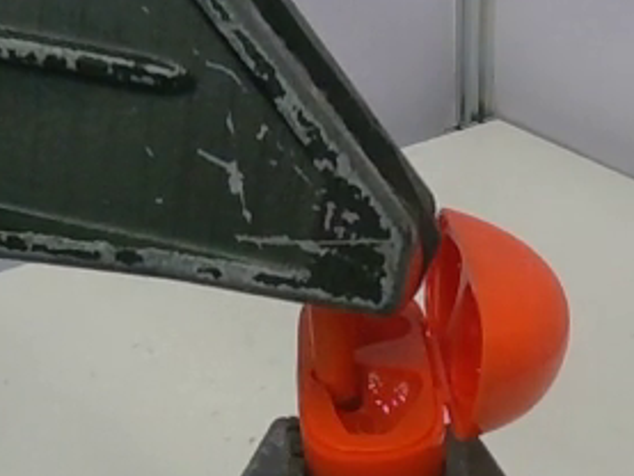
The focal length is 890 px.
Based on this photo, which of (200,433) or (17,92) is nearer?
(17,92)

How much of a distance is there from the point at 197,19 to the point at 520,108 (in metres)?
0.841

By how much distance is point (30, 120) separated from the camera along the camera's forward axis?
110mm

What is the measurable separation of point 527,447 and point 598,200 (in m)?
0.318

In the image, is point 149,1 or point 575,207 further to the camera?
point 575,207

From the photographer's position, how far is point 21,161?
11.2cm

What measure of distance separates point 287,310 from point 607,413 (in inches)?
9.22

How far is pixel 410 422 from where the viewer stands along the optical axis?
0.120 metres

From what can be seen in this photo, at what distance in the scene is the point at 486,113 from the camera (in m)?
0.966

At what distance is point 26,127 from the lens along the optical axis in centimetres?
11.1

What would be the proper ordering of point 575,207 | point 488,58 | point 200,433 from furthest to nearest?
point 488,58, point 575,207, point 200,433

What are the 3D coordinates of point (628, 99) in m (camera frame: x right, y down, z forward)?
(0.274, -0.121, 0.779)

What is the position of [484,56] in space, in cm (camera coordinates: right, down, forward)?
(17.5, -18.8, 94.1)

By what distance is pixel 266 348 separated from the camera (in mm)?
587

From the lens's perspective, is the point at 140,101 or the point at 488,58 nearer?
the point at 140,101

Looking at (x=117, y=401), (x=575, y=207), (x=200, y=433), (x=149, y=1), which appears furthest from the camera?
(x=575, y=207)

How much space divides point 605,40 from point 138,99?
747mm

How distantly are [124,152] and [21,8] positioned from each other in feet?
0.064

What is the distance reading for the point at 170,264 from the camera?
0.110 m

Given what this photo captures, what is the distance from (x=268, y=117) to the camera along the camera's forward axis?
106mm

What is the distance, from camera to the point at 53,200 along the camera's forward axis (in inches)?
4.41

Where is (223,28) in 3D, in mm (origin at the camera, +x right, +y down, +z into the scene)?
(-10, -23, 105)
